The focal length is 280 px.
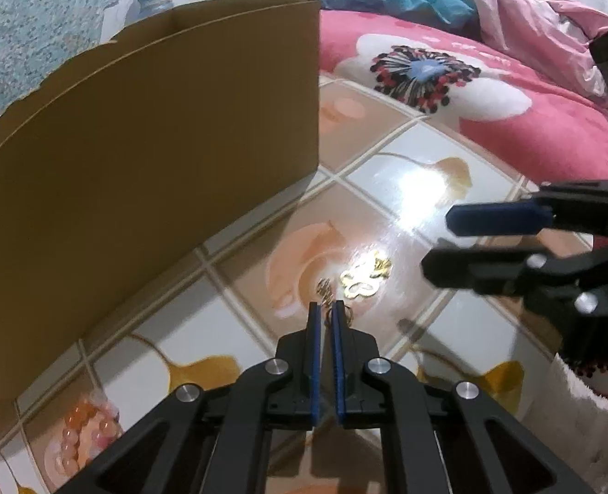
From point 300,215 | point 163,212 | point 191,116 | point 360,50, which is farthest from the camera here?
point 360,50

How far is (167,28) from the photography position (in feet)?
0.652

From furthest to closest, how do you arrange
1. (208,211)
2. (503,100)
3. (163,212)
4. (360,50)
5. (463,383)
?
(360,50), (503,100), (208,211), (163,212), (463,383)

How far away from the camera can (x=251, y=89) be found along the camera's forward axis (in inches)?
4.27

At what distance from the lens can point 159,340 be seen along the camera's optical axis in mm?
125

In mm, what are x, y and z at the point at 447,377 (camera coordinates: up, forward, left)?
(-60, 107, -65)

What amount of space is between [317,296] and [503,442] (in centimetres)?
10.4

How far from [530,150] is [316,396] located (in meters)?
0.263

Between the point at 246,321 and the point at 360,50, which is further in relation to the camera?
the point at 360,50

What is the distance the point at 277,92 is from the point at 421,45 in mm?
283

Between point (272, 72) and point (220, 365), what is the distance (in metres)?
0.134

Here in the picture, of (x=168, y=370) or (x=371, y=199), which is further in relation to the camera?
(x=371, y=199)

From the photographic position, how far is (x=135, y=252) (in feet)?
0.403

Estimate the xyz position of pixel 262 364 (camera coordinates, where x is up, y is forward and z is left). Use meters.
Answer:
(-0.036, 0.080, 0.013)

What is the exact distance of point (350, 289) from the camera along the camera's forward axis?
0.137 m

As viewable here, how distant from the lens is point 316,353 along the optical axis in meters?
0.088

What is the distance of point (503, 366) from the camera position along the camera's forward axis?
0.105 meters

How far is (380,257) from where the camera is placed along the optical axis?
14.5 cm

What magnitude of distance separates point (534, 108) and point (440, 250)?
24.1 cm

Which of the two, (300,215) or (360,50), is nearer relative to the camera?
(300,215)

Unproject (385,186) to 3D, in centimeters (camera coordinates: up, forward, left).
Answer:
(3.9, 17.2, -5.2)

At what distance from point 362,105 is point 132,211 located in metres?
0.198

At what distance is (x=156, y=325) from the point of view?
0.129 meters
